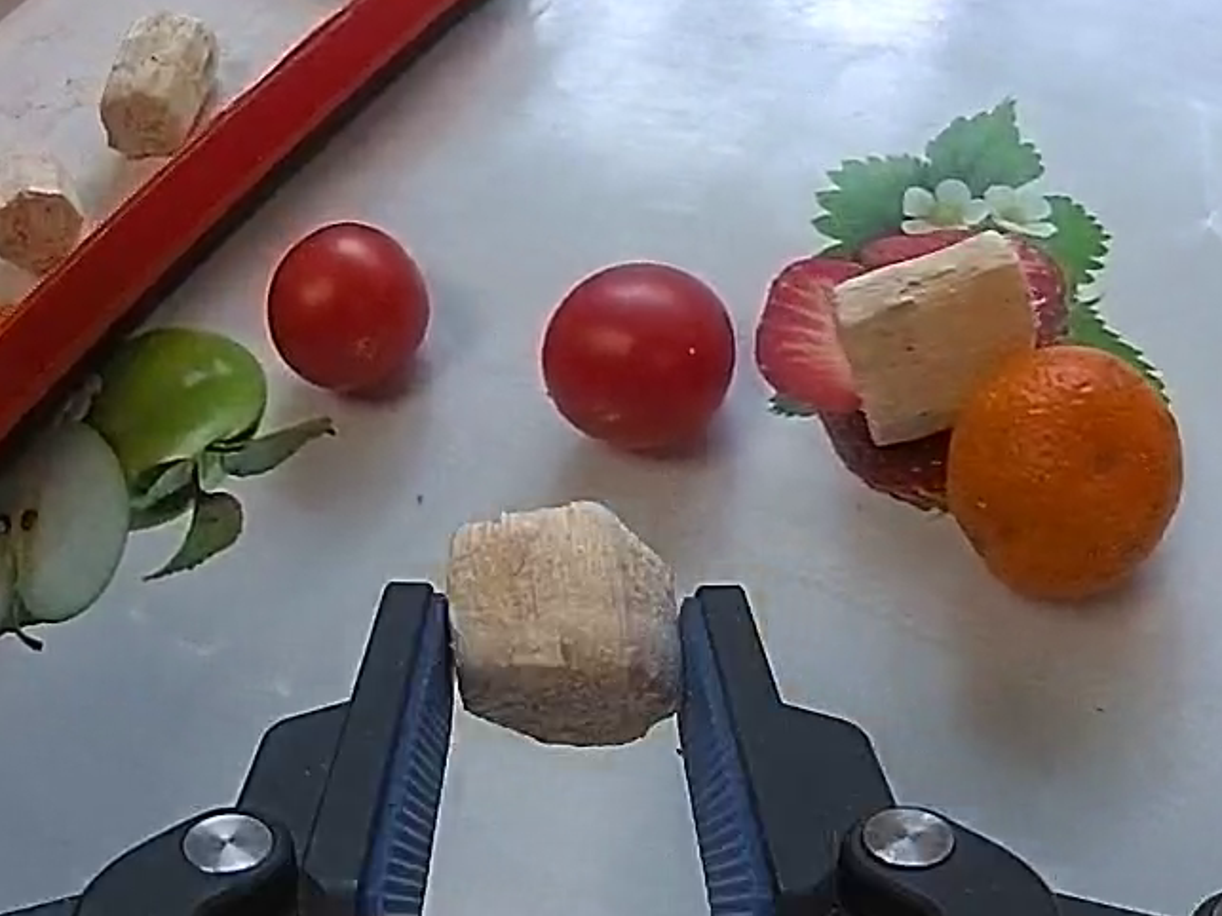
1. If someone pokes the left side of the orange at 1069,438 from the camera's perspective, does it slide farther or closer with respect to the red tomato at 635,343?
farther
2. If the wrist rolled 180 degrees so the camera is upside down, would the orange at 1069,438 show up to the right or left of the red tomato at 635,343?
left
